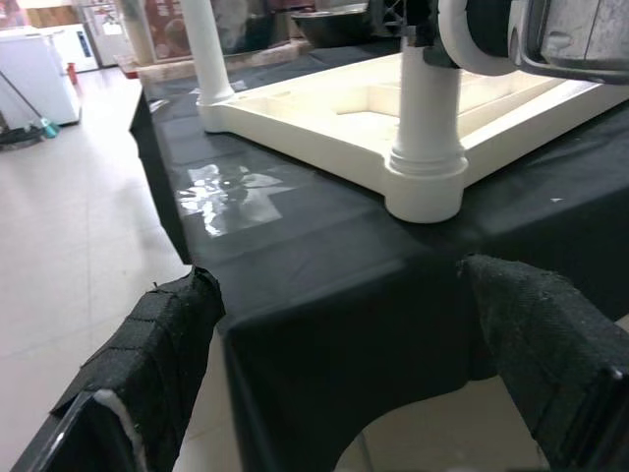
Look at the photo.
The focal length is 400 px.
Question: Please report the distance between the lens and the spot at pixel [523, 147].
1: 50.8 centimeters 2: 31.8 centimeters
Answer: 2

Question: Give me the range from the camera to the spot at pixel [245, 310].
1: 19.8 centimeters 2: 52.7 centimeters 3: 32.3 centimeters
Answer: 1

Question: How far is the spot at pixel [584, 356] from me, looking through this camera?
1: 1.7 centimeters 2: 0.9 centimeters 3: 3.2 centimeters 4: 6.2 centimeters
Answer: 4

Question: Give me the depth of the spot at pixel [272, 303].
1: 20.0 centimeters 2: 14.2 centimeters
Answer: 1

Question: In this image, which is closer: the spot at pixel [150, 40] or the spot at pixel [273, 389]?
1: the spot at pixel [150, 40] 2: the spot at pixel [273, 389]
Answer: 2

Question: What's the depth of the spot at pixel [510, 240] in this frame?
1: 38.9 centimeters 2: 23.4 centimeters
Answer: 2

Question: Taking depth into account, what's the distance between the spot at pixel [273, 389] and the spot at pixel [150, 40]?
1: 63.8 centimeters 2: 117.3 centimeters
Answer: 2

